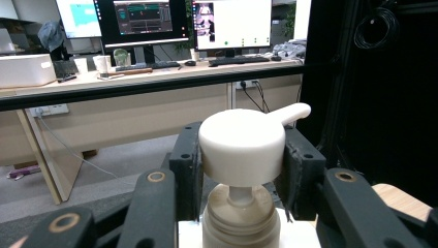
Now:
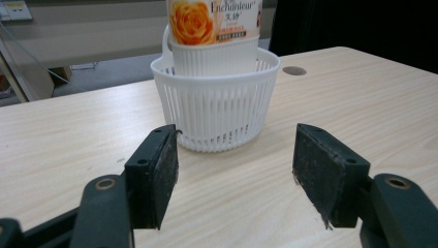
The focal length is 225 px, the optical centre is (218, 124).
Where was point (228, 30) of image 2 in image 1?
out of view
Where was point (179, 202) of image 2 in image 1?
out of view
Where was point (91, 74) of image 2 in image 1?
[119, 145]
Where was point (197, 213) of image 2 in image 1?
out of view
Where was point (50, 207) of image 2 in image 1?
out of view
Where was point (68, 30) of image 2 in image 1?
[99, 118]
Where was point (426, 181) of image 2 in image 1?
out of view
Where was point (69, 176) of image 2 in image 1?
out of view
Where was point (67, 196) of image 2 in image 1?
out of view
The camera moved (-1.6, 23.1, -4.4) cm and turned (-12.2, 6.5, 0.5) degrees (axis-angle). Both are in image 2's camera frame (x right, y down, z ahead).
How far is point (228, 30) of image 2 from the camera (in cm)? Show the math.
Same point in image 1: out of view, so can't triangulate
Depth by eye ~ 20.9 cm
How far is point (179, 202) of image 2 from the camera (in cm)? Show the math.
Same point in image 1: out of view, so can't triangulate
Depth by eye ~ 21.5 cm
